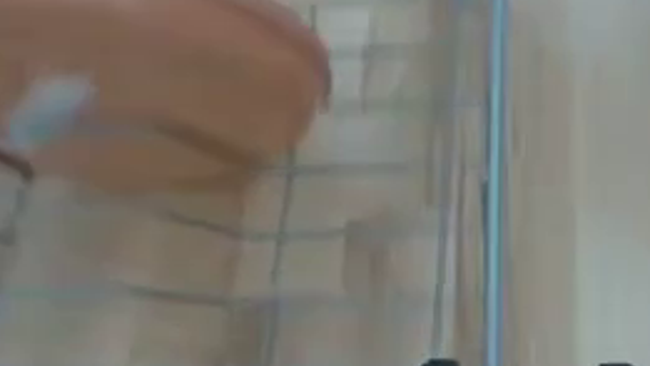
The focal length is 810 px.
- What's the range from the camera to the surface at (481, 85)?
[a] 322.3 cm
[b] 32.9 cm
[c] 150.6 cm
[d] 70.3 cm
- [b] 32.9 cm
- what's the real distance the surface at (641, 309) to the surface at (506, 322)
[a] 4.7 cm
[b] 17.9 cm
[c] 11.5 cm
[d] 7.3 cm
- [a] 4.7 cm
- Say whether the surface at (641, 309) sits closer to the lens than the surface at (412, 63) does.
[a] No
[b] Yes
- [b] Yes
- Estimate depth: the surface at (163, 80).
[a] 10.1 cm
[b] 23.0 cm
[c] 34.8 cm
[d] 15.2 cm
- [b] 23.0 cm
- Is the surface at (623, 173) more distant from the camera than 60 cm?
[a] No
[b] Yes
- [a] No
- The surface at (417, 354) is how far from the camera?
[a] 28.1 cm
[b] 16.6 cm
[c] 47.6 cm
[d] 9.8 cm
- [a] 28.1 cm
